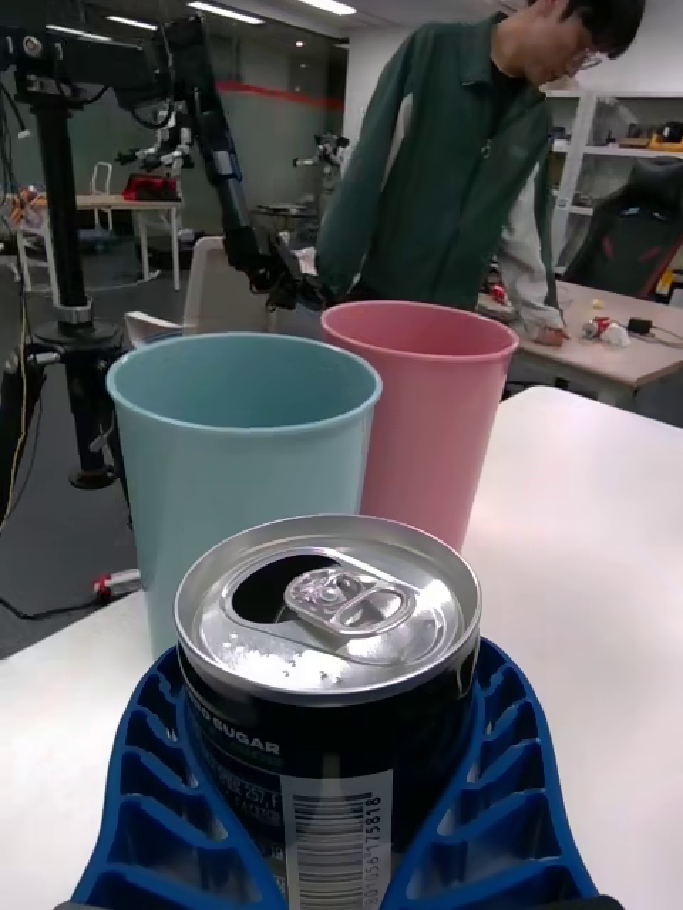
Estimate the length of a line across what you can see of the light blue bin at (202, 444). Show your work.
True size ~ 14.0 cm
Edges: (131, 503), (365, 461)
Size in the image = sqrt((365 - 131)**2 + (503 - 461)**2) = 238 px
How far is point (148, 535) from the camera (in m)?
0.325
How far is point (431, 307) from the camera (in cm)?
53.1
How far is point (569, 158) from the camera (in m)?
5.984
